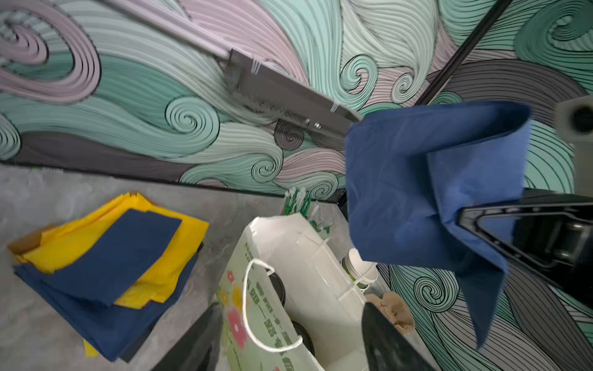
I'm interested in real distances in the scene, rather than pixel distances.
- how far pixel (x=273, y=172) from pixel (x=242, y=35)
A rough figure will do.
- About 43 cm
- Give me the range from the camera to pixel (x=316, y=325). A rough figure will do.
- About 38 cm
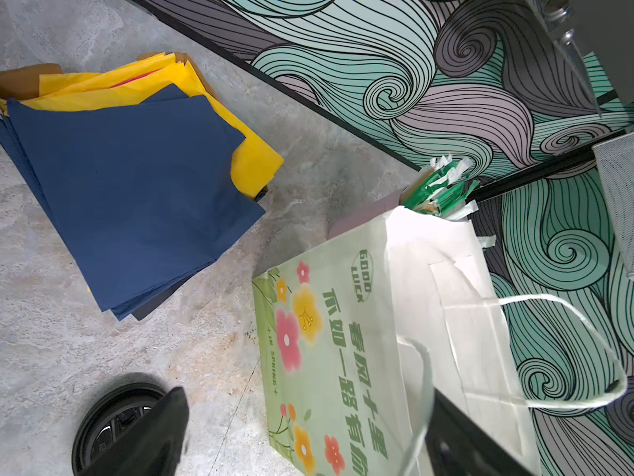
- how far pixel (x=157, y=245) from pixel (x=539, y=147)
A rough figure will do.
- About 89 cm
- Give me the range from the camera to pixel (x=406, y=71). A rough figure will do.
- About 54 cm
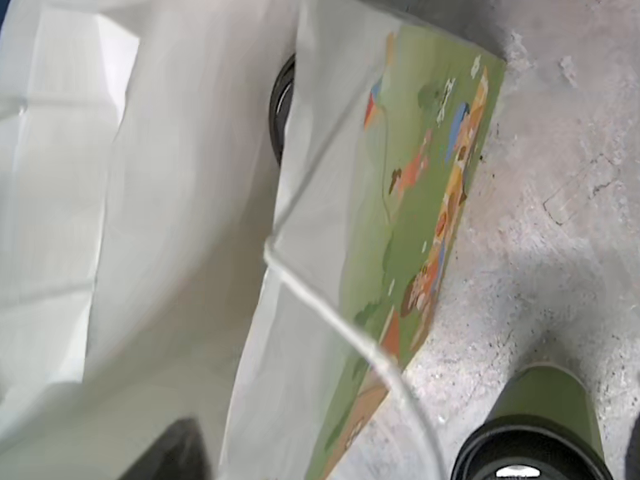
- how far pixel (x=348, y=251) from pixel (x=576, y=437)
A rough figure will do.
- About 19 cm
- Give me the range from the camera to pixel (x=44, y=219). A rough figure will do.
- About 23 cm
